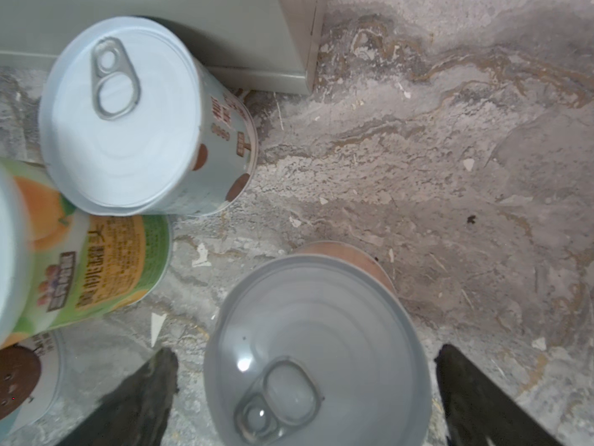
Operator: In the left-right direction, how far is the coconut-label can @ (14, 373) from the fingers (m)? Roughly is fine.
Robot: Left 0.16m
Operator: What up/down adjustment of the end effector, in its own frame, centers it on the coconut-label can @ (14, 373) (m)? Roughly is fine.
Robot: Down 0.06m
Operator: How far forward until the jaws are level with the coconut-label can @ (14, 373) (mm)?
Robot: 39mm
